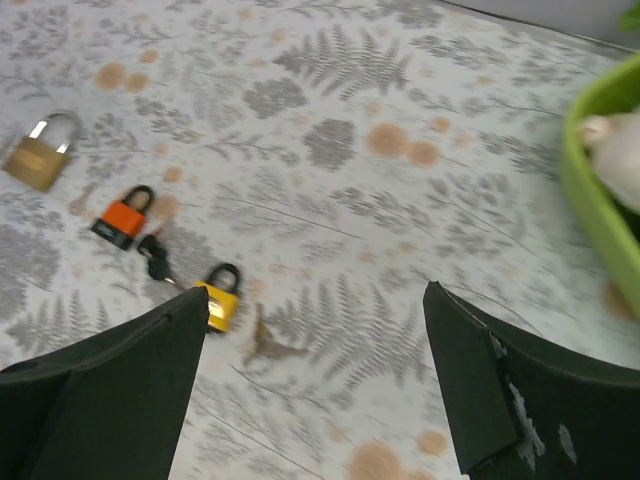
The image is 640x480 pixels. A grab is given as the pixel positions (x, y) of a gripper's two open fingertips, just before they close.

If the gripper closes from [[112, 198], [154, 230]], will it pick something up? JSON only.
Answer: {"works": true}

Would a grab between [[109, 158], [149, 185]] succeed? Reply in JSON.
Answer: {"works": false, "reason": "slips"}

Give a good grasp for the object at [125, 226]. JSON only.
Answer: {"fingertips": [[102, 204], [155, 238]]}

